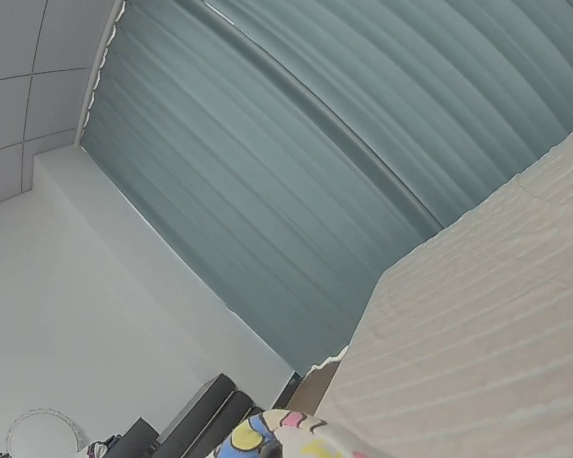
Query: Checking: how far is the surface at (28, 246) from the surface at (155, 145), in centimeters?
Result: 134.6 cm
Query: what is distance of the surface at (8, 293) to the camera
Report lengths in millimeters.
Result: 1919 mm
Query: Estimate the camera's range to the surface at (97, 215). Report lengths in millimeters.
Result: 2403 mm
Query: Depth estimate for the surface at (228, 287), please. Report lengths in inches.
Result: 97.8 in
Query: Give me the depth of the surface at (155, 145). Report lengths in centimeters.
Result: 229.6 cm
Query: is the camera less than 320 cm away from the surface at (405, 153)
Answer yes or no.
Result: Yes
